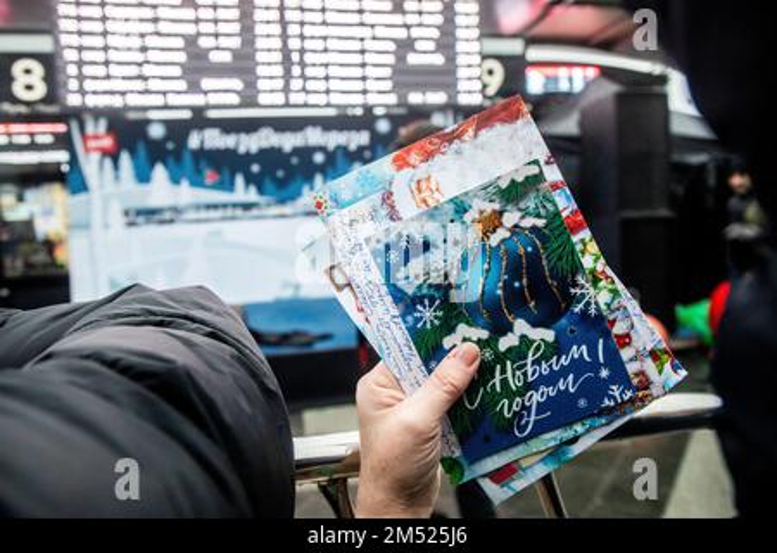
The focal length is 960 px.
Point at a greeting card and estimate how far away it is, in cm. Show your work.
Position in the image: (492, 292)
Edge pixels: (396, 154), (593, 441)
Span in the image = sqrt((593 - 396)**2 + (441 - 154)**2) = 348 px
Real span ~ 19.0 cm
Depth = focal length * real span / span in the image = 960 * 19.0 / 348 = 52.4 cm
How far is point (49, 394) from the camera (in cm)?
42.2
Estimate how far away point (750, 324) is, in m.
0.404
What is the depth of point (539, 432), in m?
0.533
